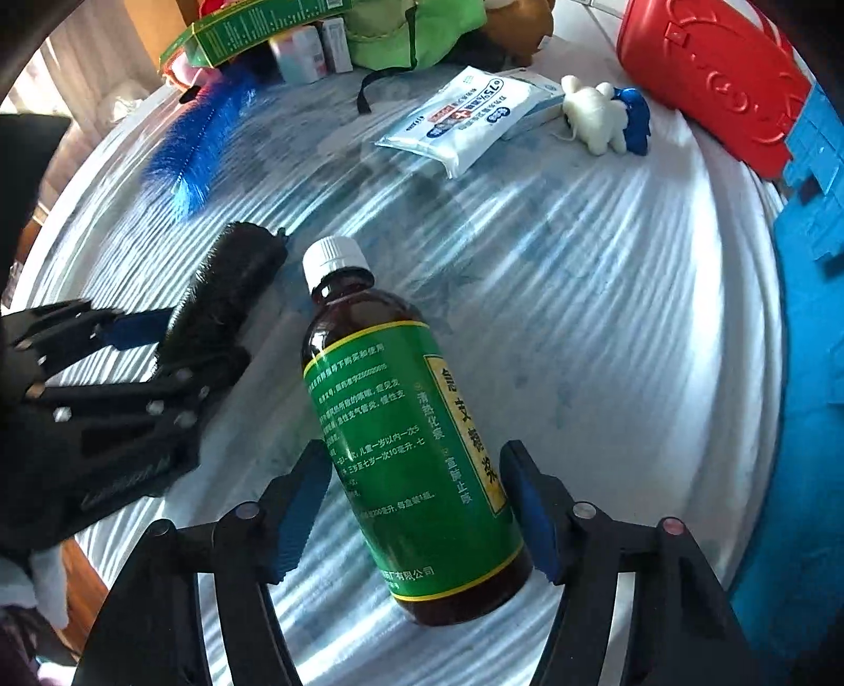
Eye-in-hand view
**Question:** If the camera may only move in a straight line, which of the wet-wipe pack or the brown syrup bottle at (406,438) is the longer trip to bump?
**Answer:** the wet-wipe pack

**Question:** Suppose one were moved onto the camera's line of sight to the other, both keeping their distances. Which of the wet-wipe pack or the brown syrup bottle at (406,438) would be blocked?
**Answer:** the wet-wipe pack

